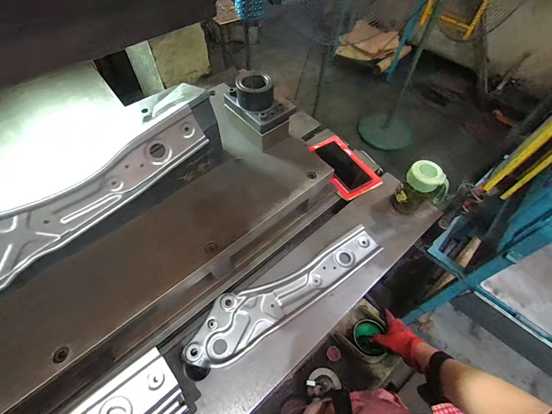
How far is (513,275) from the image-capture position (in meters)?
0.88

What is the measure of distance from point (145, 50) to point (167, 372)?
2.688 feet

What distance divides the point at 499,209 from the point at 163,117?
1288 millimetres

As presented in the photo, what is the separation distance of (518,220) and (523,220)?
3.0cm

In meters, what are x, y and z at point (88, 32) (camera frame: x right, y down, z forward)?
(-0.173, -0.161, 0.257)

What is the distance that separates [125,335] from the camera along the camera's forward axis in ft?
1.58

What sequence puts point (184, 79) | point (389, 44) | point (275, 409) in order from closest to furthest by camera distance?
1. point (275, 409)
2. point (184, 79)
3. point (389, 44)

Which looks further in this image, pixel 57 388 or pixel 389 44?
pixel 389 44

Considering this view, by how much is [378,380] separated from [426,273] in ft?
3.36

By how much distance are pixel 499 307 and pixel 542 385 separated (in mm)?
840

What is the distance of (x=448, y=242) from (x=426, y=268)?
0.32m

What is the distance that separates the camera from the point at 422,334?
4.427 feet

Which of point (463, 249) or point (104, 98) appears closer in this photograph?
point (104, 98)

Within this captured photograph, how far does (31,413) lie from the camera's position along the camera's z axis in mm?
397

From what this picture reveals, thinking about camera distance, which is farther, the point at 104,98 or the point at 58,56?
the point at 104,98

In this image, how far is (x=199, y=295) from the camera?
539mm

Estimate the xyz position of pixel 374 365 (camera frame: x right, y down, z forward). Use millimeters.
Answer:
(217, 348, 611)

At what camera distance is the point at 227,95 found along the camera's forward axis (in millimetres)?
582

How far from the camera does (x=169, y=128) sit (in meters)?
0.45

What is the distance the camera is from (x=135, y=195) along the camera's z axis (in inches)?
18.27

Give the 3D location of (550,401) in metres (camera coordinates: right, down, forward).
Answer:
(1.234, 0.871, 1.249)

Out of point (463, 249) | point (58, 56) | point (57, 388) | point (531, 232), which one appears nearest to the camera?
point (58, 56)

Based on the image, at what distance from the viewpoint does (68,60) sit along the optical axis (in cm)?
25.7
